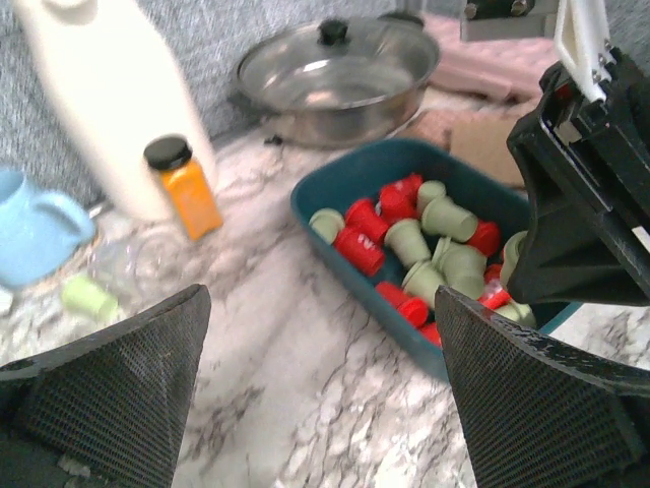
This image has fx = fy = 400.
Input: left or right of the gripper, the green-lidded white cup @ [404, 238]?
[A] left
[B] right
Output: [B] right
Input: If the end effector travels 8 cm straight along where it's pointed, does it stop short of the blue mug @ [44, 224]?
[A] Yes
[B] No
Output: [A] Yes
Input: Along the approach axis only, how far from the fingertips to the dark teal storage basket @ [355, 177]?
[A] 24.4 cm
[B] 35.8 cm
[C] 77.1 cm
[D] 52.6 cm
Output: [A] 24.4 cm
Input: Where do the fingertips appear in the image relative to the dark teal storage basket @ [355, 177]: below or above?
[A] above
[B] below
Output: [B] below
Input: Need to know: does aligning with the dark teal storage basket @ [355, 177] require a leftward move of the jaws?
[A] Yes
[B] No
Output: [B] No
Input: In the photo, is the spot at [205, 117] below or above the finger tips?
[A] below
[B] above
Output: [B] above
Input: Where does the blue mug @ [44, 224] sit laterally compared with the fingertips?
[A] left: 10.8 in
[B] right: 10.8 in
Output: [A] left: 10.8 in
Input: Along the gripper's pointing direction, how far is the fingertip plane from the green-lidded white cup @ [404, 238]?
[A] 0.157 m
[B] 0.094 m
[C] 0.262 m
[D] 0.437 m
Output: [A] 0.157 m
